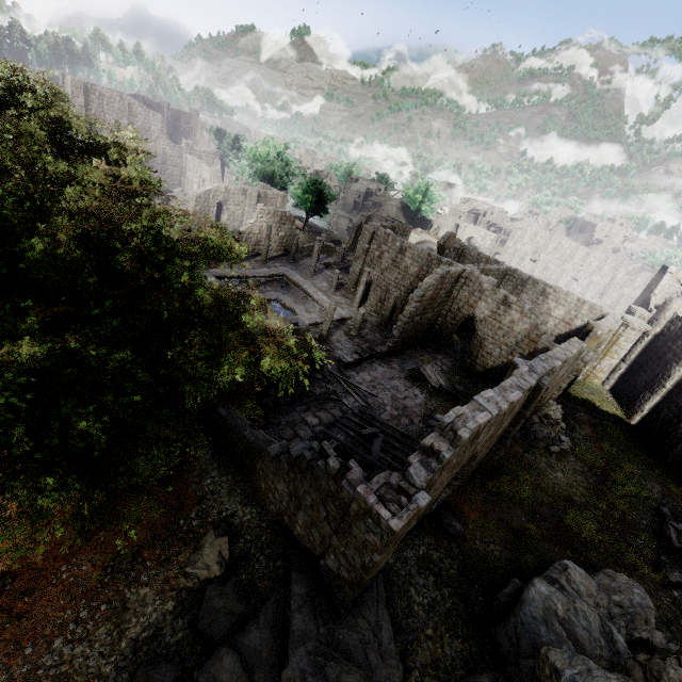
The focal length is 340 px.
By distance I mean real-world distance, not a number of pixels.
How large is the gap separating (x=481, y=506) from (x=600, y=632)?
5.70m

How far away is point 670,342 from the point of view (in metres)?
25.3

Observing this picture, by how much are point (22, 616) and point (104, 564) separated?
6.41ft

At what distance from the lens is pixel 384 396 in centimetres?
2122

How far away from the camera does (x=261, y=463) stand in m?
13.0

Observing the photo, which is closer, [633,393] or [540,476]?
[540,476]

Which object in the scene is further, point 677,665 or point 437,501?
point 437,501

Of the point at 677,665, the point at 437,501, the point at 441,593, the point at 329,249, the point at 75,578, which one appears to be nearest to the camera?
the point at 677,665

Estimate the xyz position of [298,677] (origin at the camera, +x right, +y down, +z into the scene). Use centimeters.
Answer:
(-109, 871, 884)

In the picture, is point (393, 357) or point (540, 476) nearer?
point (540, 476)

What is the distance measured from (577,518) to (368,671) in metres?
12.5

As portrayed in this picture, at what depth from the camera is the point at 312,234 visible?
56688 millimetres

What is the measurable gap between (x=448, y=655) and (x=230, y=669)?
6519mm

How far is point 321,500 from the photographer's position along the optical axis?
34.3 ft

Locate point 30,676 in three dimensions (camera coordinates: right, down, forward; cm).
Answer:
(-763, 823, 838)

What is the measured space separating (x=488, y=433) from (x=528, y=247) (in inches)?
2657

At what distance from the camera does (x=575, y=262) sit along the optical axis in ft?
202

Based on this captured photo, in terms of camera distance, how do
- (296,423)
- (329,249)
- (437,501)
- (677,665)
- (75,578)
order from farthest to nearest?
(329,249), (296,423), (437,501), (75,578), (677,665)

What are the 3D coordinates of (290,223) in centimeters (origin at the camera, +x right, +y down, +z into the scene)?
(-555, -1291, 3738)

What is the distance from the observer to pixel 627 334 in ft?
91.1

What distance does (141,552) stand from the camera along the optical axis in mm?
11195

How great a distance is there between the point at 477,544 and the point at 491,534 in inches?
33.6

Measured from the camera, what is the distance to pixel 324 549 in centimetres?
1077
